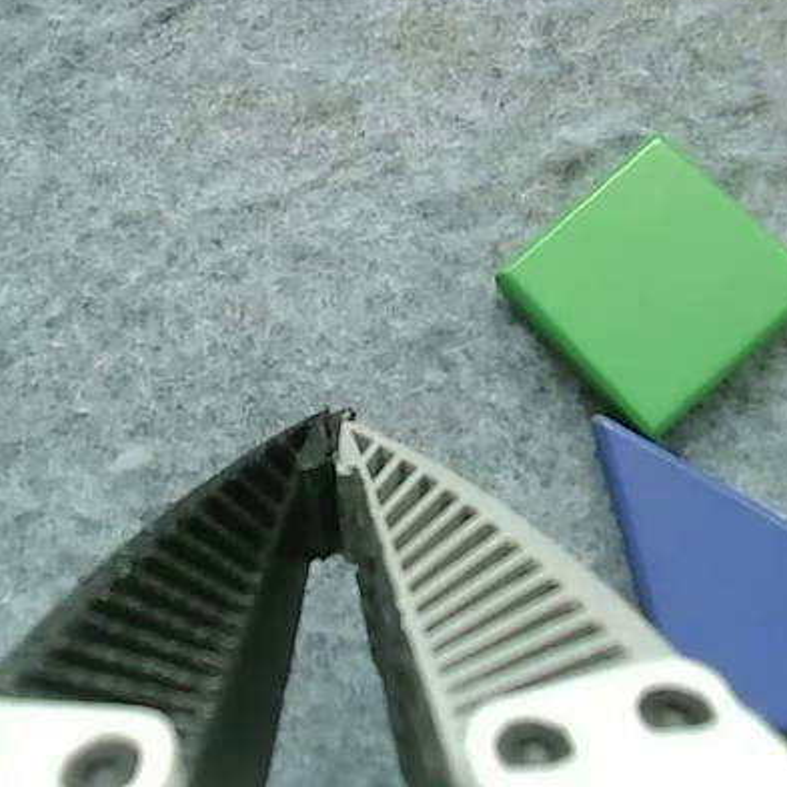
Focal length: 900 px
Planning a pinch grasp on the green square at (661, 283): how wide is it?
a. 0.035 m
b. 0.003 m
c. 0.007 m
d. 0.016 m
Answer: a
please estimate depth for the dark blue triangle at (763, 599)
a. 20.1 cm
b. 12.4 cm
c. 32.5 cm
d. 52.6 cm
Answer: b
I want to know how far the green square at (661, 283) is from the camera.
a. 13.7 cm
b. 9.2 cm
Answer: a
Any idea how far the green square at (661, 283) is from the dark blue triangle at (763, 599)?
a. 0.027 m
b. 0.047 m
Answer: b
